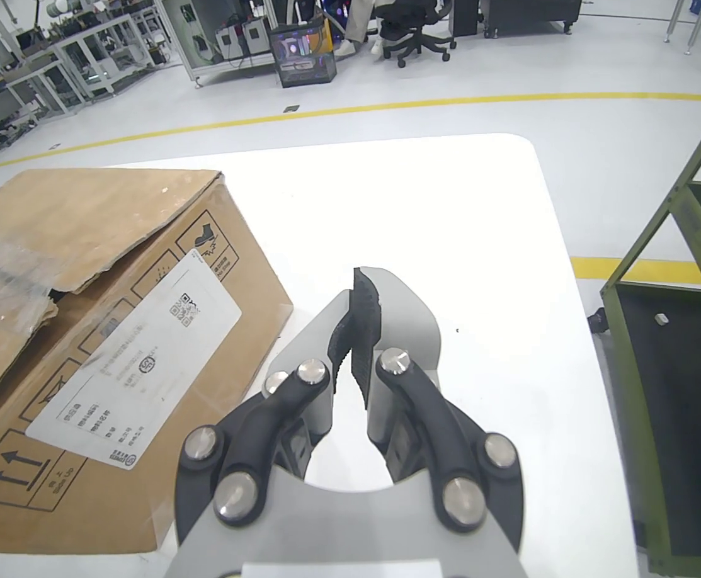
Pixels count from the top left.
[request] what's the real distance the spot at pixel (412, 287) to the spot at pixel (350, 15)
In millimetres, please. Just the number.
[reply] 3404
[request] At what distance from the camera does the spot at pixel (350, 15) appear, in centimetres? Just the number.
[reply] 264.2
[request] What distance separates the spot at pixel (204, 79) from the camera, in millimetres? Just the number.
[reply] 3291
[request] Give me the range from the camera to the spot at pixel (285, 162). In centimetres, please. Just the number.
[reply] 54.6
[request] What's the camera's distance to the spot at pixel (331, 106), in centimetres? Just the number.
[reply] 222.1
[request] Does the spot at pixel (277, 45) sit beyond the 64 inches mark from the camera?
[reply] yes
